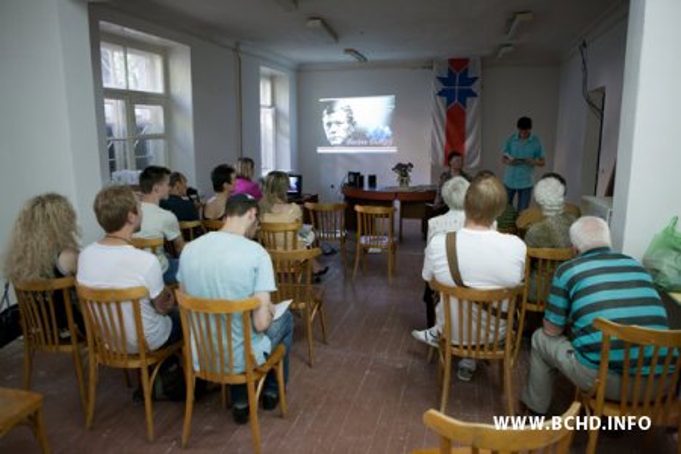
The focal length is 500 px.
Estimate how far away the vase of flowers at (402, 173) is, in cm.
676.4
